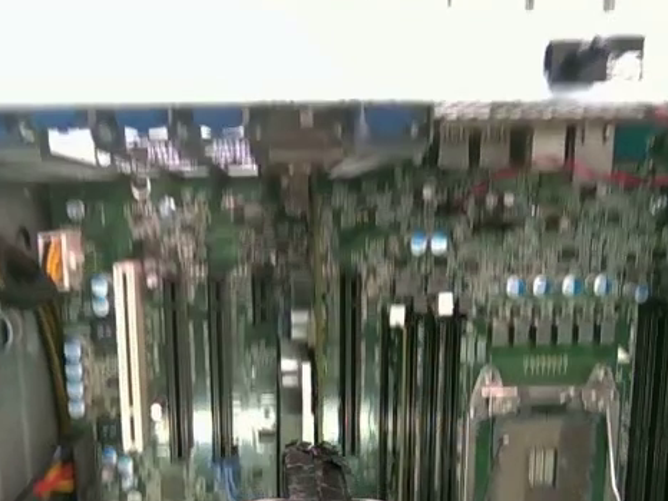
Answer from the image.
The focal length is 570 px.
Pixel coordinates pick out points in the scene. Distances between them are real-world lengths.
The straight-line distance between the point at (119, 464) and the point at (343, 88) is 223 mm.
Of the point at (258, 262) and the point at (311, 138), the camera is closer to the point at (311, 138).
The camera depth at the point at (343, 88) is 112 mm.
